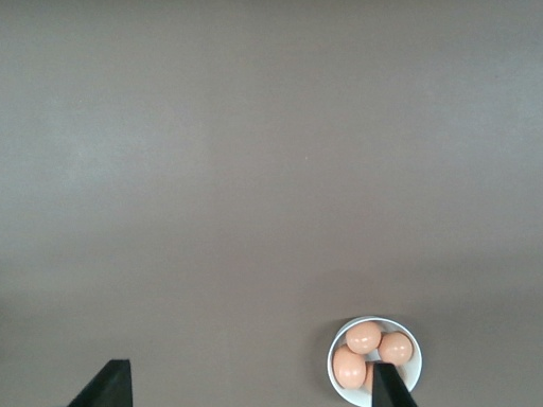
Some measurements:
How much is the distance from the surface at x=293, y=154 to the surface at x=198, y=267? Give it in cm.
Measured in 3D, the distance from the surface at x=293, y=154 to the surface at x=198, y=267 is 19.6 centimetres.
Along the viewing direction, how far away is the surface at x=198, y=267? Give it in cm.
The surface at x=198, y=267 lies at roughly 55.0 centimetres from the camera.
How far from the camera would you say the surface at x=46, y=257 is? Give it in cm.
In camera coordinates, the surface at x=46, y=257 has a depth of 55.9 centimetres.
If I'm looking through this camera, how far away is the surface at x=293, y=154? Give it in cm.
In this image, the depth of the surface at x=293, y=154 is roughly 53.9 centimetres.
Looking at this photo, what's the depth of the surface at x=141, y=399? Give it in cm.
As far as I can tell, the surface at x=141, y=399 is 56.1 centimetres from the camera.
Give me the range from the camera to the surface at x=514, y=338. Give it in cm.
The camera sees the surface at x=514, y=338 at a depth of 53.5 centimetres.
